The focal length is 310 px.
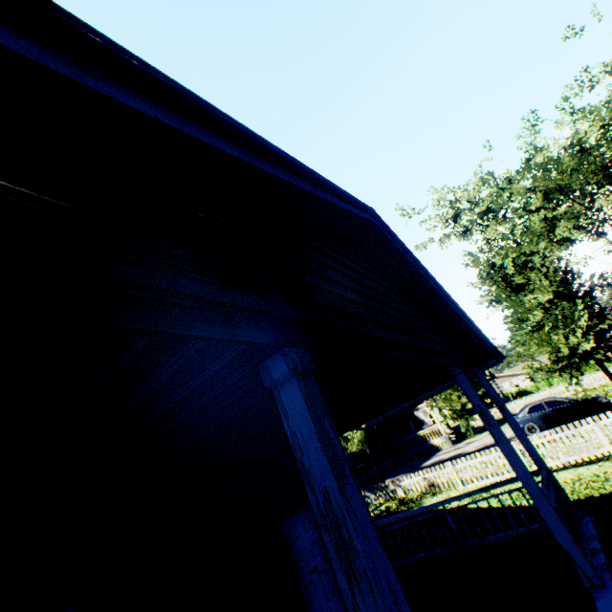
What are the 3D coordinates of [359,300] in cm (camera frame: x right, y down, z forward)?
(61, -6, 351)

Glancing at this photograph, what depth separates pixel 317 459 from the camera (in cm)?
158

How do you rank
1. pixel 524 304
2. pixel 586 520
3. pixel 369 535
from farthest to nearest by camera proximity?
pixel 524 304 → pixel 586 520 → pixel 369 535

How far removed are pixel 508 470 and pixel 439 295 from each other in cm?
1171

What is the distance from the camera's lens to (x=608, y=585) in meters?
4.20

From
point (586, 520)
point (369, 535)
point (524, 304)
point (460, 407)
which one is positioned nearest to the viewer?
point (369, 535)

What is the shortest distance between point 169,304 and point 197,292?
204 mm

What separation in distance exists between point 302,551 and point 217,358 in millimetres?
7532

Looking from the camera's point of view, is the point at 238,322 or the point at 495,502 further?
the point at 495,502

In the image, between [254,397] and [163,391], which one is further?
[254,397]

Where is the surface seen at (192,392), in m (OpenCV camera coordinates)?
(-0.69, 0.53, 1.86)

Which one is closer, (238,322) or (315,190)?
(238,322)

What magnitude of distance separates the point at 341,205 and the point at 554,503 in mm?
6300

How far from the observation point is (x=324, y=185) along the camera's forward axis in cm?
278

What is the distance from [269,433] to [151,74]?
4.03 metres

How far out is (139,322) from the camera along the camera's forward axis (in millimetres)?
1198

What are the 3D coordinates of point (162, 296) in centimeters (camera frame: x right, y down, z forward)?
(-64, -4, 136)

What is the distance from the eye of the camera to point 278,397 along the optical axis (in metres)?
1.80

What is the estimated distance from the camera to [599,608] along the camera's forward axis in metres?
3.91

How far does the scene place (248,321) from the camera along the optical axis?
1.72 metres

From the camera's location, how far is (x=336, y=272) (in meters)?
3.49

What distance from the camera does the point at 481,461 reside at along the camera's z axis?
12.9 metres

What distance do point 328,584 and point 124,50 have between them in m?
9.35
